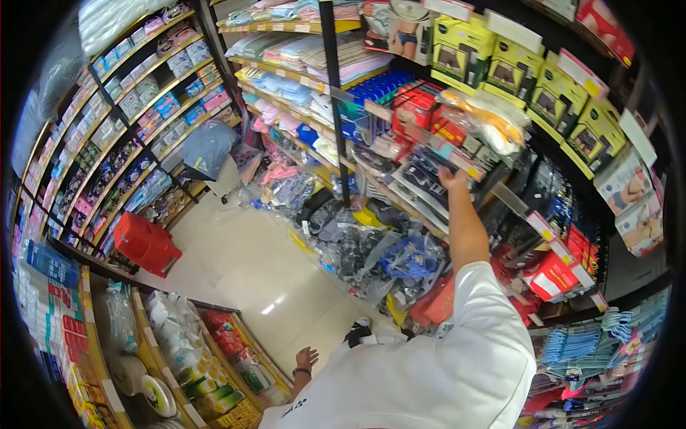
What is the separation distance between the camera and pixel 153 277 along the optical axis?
4.894 feet

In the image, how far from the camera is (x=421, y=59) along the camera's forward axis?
0.46m

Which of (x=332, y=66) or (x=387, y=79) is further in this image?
(x=387, y=79)

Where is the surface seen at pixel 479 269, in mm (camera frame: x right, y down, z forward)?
(227, 88, 311)

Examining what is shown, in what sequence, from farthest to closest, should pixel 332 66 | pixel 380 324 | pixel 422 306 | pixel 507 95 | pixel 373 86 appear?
pixel 380 324
pixel 422 306
pixel 373 86
pixel 332 66
pixel 507 95

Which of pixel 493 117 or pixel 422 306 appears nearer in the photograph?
pixel 493 117

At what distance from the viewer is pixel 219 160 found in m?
1.53

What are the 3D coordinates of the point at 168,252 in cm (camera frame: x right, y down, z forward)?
(-164.6, 33.2, 155.2)

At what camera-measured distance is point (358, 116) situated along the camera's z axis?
0.70 metres

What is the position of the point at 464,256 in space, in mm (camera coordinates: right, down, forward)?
(236, 78, 379)

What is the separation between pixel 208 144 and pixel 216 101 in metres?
0.45

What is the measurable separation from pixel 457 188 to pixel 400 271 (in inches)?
25.49

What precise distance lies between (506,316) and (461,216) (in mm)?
302

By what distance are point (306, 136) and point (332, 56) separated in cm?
61.4

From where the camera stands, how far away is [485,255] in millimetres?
366

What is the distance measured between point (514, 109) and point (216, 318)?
70.61 inches

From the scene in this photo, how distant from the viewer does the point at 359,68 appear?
67.1 cm

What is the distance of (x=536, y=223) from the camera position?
376 mm

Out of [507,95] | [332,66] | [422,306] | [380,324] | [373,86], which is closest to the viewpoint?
[507,95]

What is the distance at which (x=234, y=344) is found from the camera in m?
1.09

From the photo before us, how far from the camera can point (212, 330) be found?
1.05m

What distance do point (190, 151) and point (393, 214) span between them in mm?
1671

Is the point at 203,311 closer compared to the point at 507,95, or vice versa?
the point at 507,95
